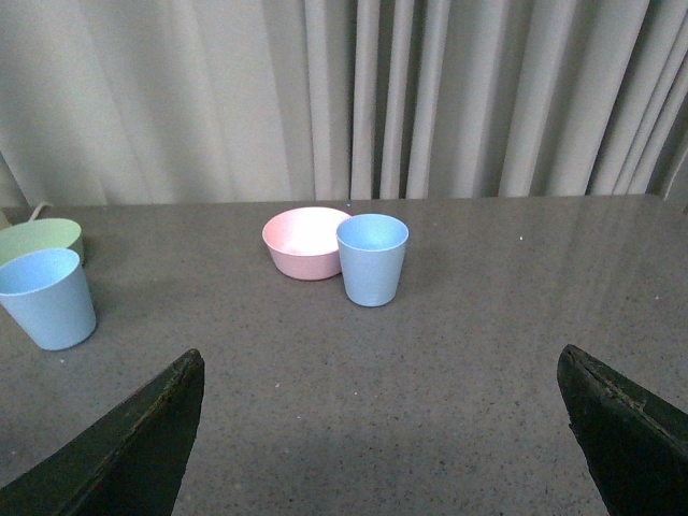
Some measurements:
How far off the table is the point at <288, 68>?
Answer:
8.1 inches
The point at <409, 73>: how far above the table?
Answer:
7.7 inches
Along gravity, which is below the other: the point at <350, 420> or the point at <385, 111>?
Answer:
the point at <350, 420>
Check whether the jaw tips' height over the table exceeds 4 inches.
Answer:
yes
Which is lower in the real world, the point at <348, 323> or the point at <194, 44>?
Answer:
the point at <348, 323>
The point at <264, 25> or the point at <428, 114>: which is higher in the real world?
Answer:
the point at <264, 25>
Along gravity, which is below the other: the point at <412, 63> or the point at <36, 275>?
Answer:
the point at <36, 275>
